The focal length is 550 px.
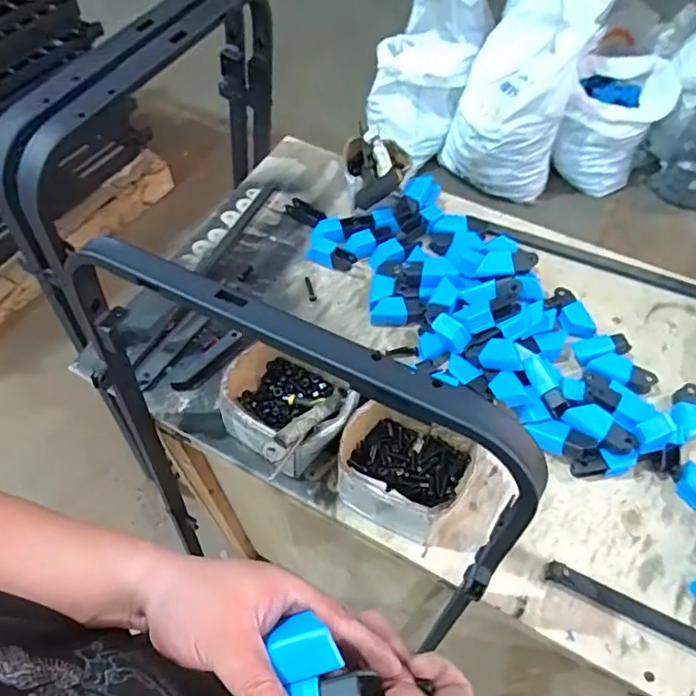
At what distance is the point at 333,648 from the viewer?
29.6cm

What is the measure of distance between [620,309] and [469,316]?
275 mm

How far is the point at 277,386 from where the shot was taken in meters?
0.761

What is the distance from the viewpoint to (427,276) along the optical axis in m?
0.849

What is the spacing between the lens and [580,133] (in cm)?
213.8

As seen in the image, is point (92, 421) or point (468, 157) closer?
point (92, 421)

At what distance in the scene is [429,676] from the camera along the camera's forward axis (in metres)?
0.332

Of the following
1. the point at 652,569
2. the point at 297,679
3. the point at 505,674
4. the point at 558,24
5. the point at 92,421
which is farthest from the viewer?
the point at 558,24

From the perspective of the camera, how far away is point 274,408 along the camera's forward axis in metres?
0.748

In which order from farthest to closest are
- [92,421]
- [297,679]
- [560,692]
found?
[92,421] > [560,692] > [297,679]

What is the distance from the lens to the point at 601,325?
0.871m

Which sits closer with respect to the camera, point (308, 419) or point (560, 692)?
point (308, 419)

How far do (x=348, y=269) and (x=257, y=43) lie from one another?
36.9 cm

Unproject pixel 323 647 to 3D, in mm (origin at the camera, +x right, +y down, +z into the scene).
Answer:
(-14, 171, 296)

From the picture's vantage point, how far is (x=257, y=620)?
11.98 inches

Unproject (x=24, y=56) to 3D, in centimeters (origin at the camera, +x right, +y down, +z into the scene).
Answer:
(-98.3, -86.7, 173.0)

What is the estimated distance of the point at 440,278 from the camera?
33.20 inches

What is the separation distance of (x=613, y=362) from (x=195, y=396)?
58.5cm

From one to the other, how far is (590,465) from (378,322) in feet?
1.142

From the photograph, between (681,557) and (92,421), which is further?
(92,421)

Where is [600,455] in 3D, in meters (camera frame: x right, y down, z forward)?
(0.314, 0.138, 0.702)

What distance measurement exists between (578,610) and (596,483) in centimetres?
16.7

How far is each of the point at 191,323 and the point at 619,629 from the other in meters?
0.685
